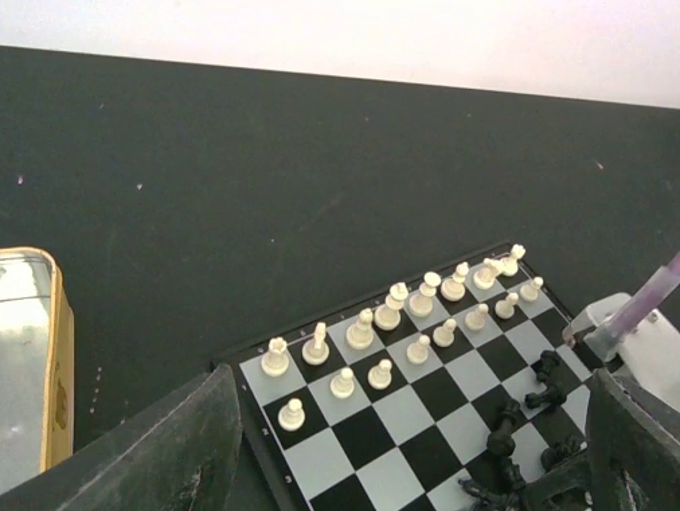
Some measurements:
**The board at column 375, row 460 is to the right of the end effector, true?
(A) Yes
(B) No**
(B)

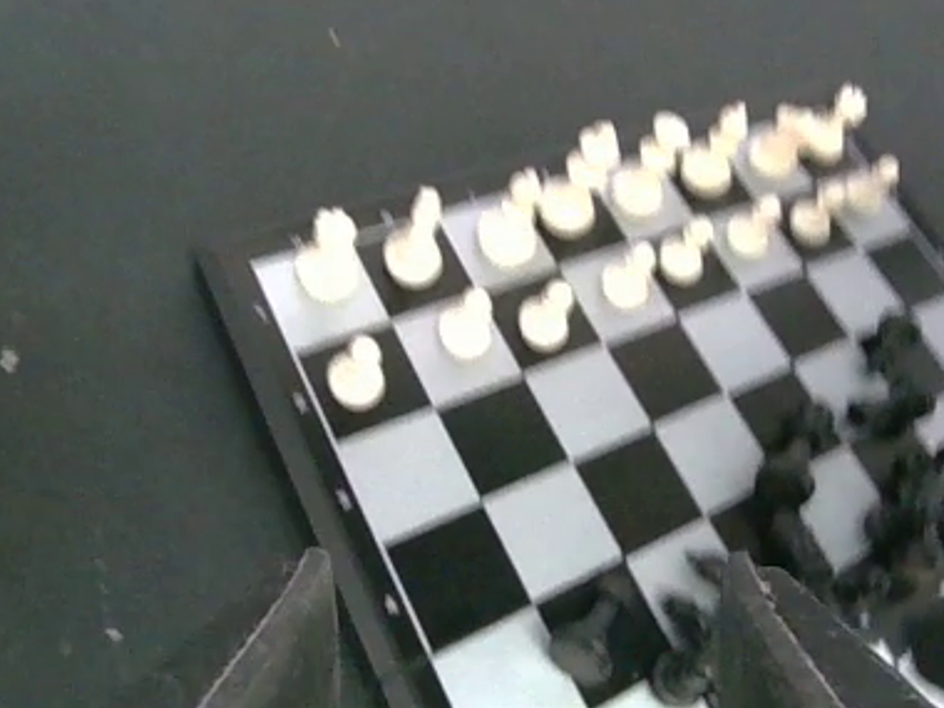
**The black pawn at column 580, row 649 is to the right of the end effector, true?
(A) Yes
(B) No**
(A)

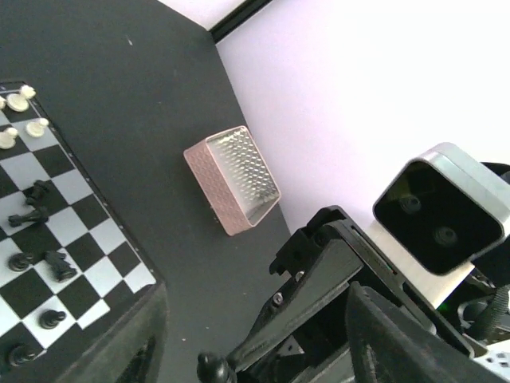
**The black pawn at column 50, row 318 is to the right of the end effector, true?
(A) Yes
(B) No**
(B)

